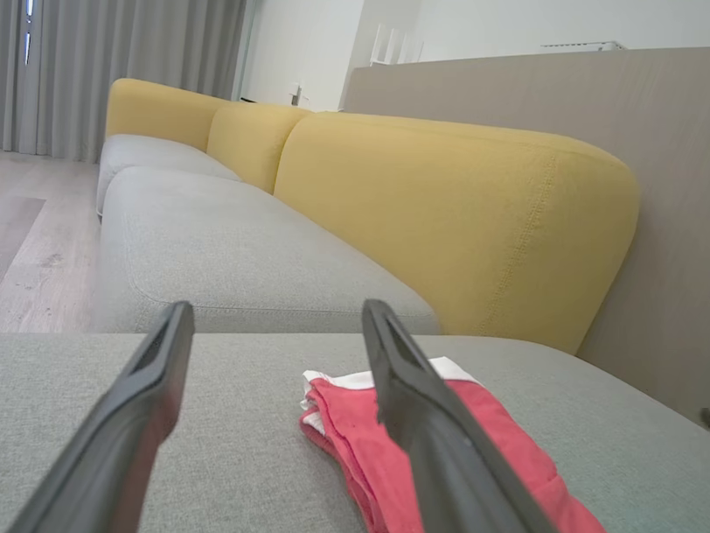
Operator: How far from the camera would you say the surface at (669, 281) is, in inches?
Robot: About 34.4 inches.
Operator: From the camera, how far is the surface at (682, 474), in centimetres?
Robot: About 41.2 centimetres.
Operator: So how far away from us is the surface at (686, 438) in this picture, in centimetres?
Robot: About 50.3 centimetres.
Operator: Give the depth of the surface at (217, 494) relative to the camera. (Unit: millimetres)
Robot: About 219 millimetres.
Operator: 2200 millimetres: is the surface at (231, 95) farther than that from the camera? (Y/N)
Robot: Y.
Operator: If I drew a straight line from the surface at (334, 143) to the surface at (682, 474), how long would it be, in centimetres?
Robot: About 111.1 centimetres.
